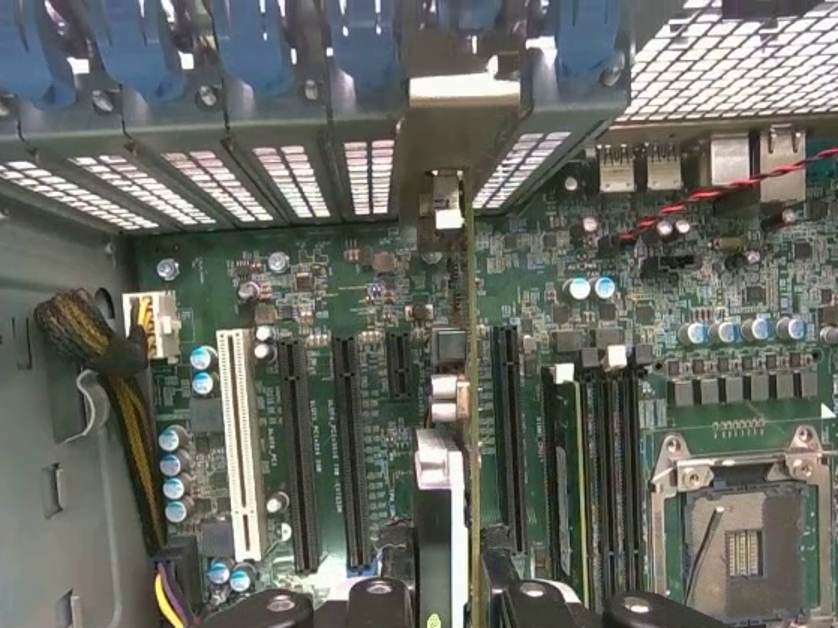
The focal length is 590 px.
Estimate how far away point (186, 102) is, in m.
0.115
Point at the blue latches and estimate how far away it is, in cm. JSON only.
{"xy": [252, 47], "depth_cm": 10.2}
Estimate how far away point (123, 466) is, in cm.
21.2
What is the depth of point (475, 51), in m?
0.114
